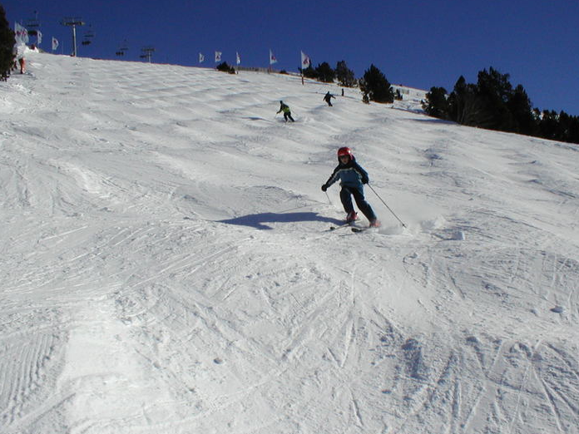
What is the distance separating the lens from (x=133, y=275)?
5.57 metres

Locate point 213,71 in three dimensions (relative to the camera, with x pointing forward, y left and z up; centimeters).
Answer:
(5362, 815, 1563)

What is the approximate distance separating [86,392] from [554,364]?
11.5 feet

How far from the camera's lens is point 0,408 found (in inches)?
124

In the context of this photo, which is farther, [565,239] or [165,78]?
[165,78]

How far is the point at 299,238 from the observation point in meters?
7.32

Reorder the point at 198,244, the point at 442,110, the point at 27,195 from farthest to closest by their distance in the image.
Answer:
the point at 442,110 → the point at 27,195 → the point at 198,244

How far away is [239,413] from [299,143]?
545 inches

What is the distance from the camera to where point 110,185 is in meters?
9.39

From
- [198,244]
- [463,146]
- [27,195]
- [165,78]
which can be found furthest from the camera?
[165,78]

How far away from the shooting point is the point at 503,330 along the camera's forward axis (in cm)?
450

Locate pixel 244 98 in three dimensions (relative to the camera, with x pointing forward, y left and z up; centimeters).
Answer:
(2895, 257, 686)

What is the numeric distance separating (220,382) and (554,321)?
10.4ft

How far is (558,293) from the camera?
17.5 ft

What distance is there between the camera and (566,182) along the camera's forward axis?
457 inches

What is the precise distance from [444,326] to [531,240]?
10.7 feet

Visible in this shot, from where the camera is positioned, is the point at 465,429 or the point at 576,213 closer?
the point at 465,429

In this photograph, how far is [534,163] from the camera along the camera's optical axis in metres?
14.5

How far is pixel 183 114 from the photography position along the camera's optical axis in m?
21.2

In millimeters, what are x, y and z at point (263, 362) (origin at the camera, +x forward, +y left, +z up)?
(4143, 217, -1212)

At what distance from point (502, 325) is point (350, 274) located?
71.3 inches

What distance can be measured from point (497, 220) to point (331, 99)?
25.2 metres

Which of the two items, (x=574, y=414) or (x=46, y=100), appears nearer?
(x=574, y=414)
